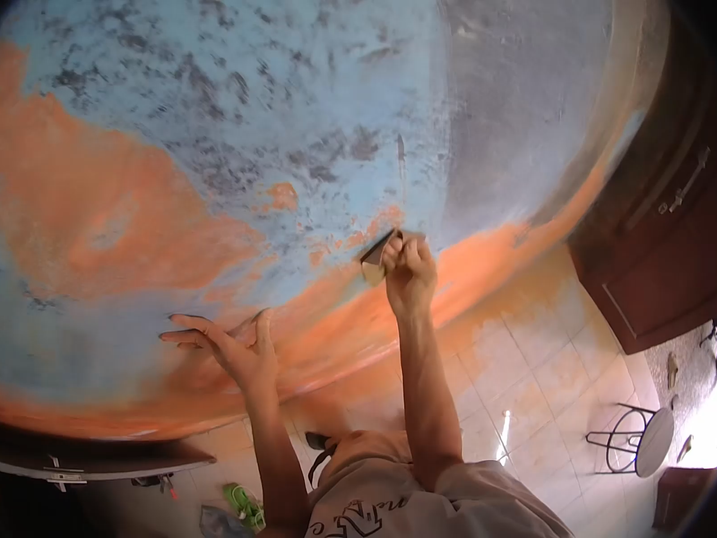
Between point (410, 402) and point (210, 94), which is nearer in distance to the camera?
point (210, 94)

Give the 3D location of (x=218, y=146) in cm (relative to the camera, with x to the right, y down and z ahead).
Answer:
(-9.0, -8.0, 15.0)

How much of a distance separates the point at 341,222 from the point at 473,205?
22.1cm

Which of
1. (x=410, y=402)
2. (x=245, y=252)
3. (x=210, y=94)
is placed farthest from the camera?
(x=410, y=402)

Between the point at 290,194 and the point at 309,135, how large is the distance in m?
0.06

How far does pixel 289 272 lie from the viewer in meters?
0.31

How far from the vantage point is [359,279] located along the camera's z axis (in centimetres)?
41.2

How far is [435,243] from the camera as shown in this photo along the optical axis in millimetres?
425

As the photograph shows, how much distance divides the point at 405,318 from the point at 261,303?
19.6 centimetres

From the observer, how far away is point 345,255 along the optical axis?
335 mm

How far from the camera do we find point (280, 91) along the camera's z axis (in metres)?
0.14

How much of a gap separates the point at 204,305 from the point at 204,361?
0.626ft

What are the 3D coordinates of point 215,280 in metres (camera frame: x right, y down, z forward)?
(-0.147, 0.012, 0.258)

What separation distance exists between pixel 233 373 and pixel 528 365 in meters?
1.34

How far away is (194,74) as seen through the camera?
4.04 inches

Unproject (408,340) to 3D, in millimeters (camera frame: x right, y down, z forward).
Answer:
(71, 99, 375)

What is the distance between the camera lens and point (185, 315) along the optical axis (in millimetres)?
272

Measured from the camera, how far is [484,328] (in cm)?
121.4

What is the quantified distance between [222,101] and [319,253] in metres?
0.20

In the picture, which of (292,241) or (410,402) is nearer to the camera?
(292,241)

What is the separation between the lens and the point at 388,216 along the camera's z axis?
310mm

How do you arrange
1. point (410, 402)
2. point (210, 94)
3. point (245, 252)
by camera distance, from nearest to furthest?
point (210, 94) → point (245, 252) → point (410, 402)
